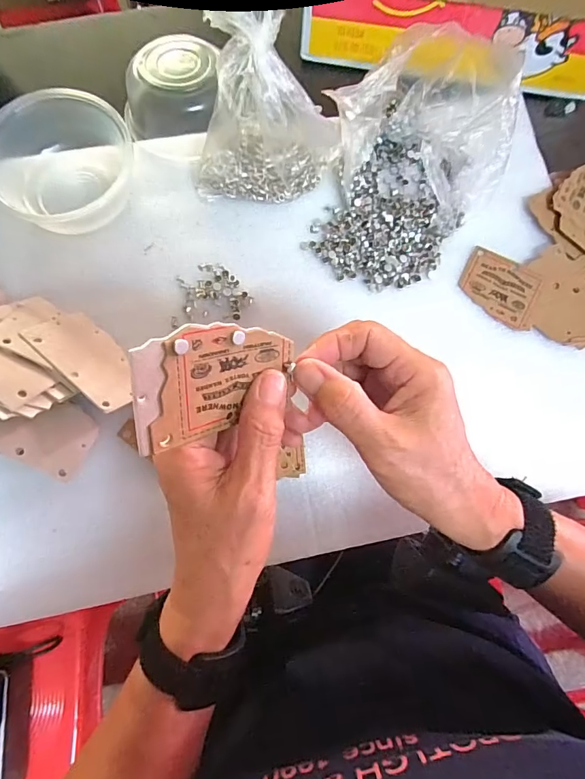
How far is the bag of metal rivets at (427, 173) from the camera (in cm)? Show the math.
Edge pixels: (413, 26), (413, 284)
Real span ≈ 20.3 cm
Span in pixels = 284 - 26 = 258 px
Focal length ≈ 430 px
Depth = focal length × real span / span in pixels = 430 × 20.3 / 258 = 33.8 cm
